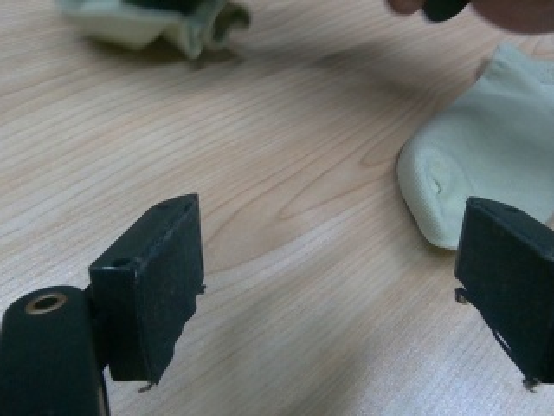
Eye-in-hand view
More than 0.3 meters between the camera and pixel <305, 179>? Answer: No.
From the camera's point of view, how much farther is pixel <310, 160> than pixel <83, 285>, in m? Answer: By about 0.044 meters.
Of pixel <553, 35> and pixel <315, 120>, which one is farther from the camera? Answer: Pixel <553, 35> is the farther one.
